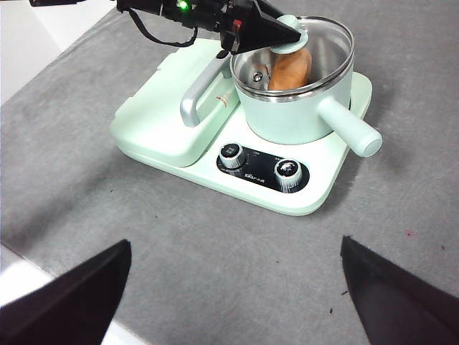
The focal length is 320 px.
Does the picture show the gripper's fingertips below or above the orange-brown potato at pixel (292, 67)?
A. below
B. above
A

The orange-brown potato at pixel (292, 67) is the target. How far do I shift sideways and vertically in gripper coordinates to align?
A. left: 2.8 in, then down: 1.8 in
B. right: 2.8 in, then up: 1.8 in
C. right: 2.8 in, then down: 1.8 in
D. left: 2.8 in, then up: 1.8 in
B

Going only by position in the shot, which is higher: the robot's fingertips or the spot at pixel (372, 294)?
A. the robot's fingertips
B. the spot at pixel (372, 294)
A

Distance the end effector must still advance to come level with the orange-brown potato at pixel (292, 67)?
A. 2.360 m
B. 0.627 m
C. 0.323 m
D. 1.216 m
C

